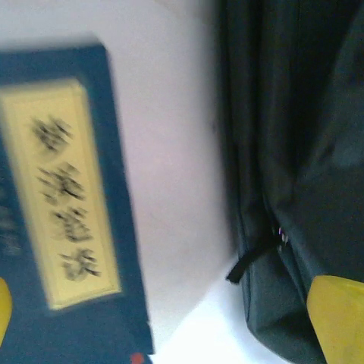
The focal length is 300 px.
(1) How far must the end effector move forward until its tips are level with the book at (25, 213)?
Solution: 0.031 meters
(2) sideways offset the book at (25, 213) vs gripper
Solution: left 0.052 meters
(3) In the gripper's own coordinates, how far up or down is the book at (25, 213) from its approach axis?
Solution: up 0.010 meters
